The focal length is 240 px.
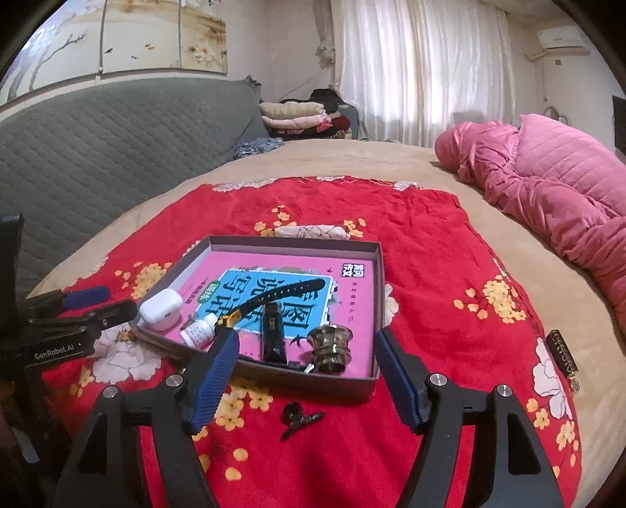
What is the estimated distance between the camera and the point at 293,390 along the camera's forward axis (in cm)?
20.8

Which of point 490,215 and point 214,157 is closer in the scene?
point 490,215

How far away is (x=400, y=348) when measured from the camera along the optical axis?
0.095 meters

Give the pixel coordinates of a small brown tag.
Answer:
(563, 351)

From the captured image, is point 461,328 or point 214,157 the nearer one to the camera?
point 461,328

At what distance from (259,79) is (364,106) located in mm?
1178

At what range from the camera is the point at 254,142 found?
4.796 ft

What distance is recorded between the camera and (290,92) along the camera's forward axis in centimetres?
219.5

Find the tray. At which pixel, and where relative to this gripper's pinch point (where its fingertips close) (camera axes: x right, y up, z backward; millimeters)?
(294, 241), offset (-25, 79, -256)

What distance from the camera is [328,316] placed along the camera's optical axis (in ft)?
0.911

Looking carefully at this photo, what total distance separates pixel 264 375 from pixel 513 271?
1.468 ft

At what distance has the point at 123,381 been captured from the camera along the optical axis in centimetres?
20.1

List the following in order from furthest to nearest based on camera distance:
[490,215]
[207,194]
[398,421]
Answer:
[207,194] > [490,215] > [398,421]

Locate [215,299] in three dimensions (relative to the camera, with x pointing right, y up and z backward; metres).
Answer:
(-0.128, -0.043, -0.314)

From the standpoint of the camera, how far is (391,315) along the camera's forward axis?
27.0 centimetres

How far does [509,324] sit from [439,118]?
9.039ft

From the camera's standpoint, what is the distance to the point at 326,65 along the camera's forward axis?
6.640 ft

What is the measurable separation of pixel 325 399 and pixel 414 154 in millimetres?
1320

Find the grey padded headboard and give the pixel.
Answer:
(98,148)

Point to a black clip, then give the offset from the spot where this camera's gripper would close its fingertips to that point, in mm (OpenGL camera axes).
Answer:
[299,420], offset (-9, -90, -43)

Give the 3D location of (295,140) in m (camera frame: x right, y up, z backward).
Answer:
(-0.106, 1.013, -1.722)
